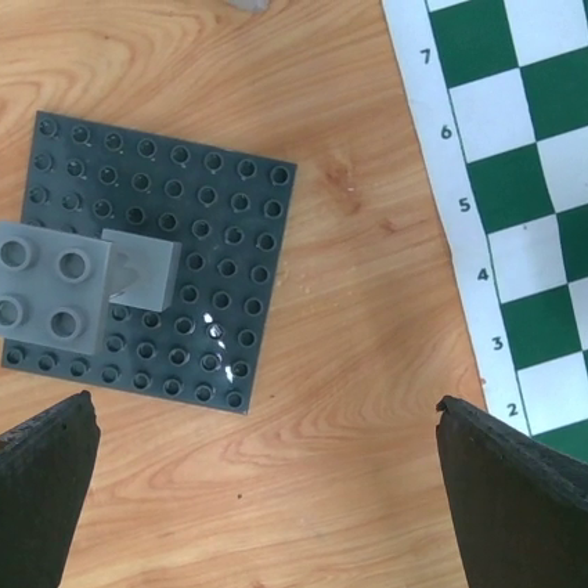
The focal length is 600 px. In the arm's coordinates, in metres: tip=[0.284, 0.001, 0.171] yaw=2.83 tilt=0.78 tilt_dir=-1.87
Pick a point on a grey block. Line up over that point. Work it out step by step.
Grey block: pixel (42, 281)
Spot straight below the gripper: (270, 336)
Error right in the picture ≈ -0.061 m
Error up in the picture ≈ 0.031 m
Picture right, in the arm's axes = (cos(yaw), sin(yaw)) = (cos(2.83), sin(2.83)) = (-0.952, 0.307)
Picture up, in the arm's axes = (-sin(yaw), cos(yaw)) = (-0.307, -0.952)
Move = error right × picture right + error up × picture up = -0.061 × (-0.952, 0.307) + 0.031 × (-0.307, -0.952) = (0.049, -0.048) m
New position = tip + move = (0.284, 0.001) + (0.049, -0.048) = (0.333, -0.047) m
Length of the move = √(0.049² + (-0.048)²) = 0.069 m
Lined up already (within 0.02 m)? 0.069 ≥ 0.02, so no
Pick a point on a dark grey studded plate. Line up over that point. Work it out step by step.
Dark grey studded plate: pixel (226, 238)
Spot straight below the gripper: (270, 336)
Error right in the picture ≈ -0.022 m
Error up in the picture ≈ 0.049 m
Picture right, in the arm's axes = (cos(yaw), sin(yaw)) = (cos(2.83), sin(2.83)) = (-0.952, 0.307)
Picture up, in the arm's axes = (-sin(yaw), cos(yaw)) = (-0.307, -0.952)
Move = error right × picture right + error up × picture up = -0.022 × (-0.952, 0.307) + 0.049 × (-0.307, -0.952) = (0.006, -0.053) m
New position = tip + move = (0.284, 0.001) + (0.006, -0.053) = (0.290, -0.052) m
Length of the move = √(0.006² + (-0.053)²) = 0.053 m
Lined up already (within 0.02 m)? 0.053 ≥ 0.02, so no
